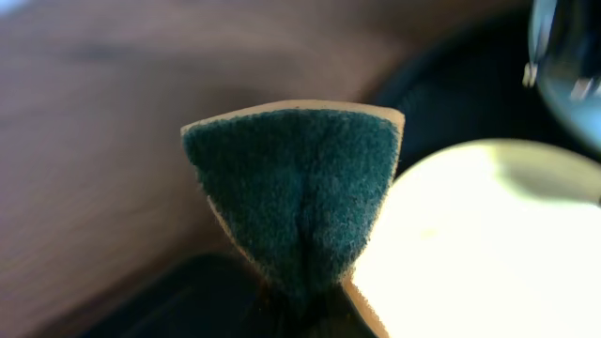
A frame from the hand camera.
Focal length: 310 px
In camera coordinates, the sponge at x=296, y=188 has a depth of 0.073 meters.
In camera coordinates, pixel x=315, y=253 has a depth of 0.073 meters.
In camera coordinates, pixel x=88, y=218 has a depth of 0.211 meters.
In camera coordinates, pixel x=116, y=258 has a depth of 0.202 meters.
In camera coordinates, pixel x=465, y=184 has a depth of 0.193 meters.
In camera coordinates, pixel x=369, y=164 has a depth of 0.074 meters.
